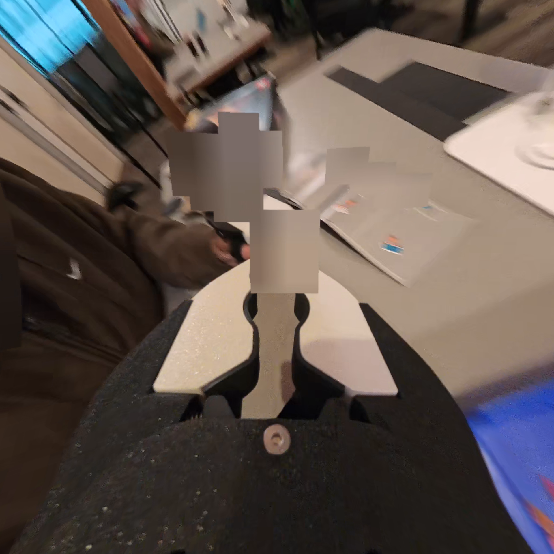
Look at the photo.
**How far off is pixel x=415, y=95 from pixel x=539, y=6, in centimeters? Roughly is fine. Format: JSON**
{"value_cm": 255}

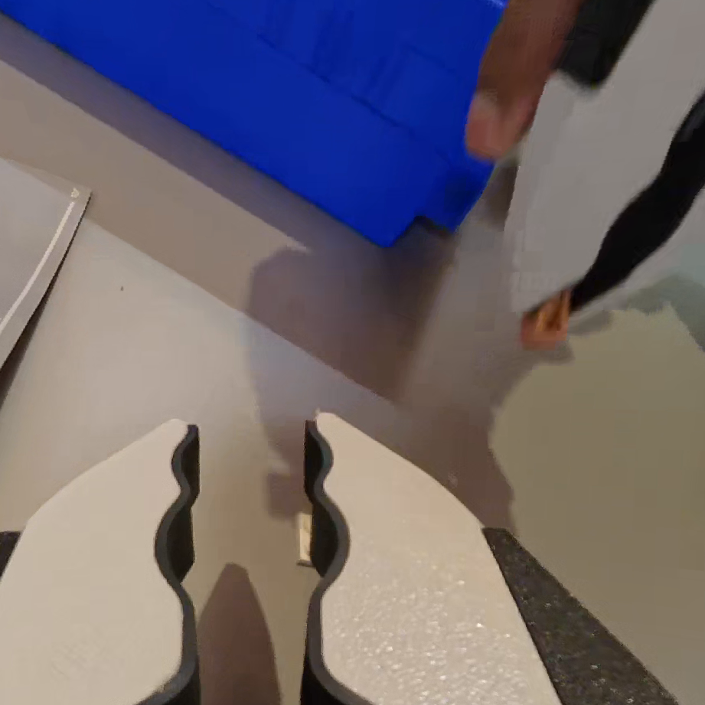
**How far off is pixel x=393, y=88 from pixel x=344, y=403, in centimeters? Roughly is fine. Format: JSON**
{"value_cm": 12}

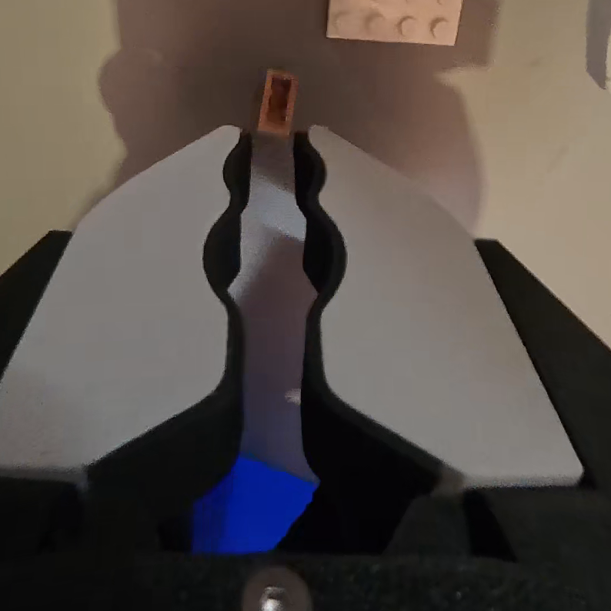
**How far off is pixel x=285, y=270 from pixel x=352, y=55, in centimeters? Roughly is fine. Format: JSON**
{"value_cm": 7}

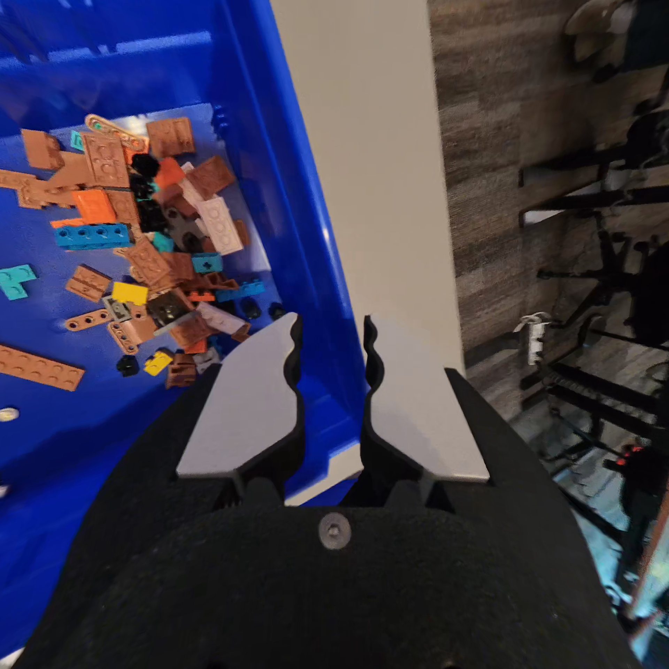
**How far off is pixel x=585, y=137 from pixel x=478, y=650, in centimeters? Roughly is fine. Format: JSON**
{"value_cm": 207}

